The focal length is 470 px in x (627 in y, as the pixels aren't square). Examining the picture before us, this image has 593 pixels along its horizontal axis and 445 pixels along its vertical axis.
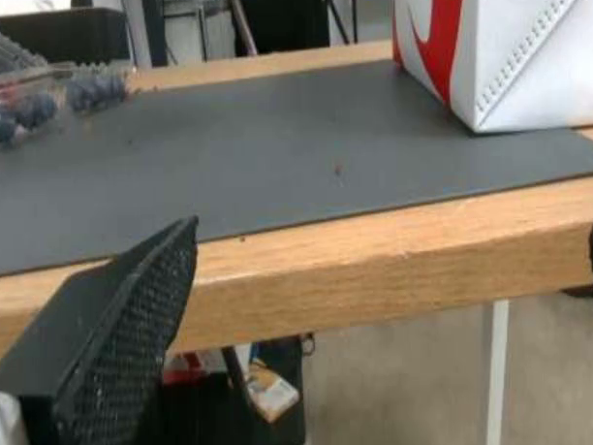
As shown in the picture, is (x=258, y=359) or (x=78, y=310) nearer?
(x=78, y=310)

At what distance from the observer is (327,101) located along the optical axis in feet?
1.315

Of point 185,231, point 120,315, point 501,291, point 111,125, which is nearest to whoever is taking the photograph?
point 120,315

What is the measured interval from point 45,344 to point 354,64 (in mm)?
538

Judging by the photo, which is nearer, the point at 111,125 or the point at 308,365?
the point at 111,125

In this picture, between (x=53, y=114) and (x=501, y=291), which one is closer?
(x=501, y=291)

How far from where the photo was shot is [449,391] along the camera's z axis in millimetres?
1282

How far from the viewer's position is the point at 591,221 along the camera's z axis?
0.532 ft

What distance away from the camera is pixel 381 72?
0.496 metres

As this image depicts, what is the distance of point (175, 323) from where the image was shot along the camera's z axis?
0.369 feet

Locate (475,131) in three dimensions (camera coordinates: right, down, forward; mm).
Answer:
(105, -40, 263)

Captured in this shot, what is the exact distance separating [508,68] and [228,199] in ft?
0.539

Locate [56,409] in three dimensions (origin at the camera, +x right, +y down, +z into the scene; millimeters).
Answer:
(-35, 21, 73)

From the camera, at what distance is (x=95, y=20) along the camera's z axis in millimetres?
690

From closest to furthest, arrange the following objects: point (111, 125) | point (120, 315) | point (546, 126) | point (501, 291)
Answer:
point (120, 315) → point (501, 291) → point (546, 126) → point (111, 125)

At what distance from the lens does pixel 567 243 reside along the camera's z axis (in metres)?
0.163

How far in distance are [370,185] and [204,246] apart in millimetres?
81

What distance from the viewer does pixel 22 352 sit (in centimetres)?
8.2

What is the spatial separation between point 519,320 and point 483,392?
651 millimetres

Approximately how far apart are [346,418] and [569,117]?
1.093 metres

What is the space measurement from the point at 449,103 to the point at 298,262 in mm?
182

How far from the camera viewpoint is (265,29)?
262.5 cm

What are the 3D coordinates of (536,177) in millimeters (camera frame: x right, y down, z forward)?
(108, -15, 200)
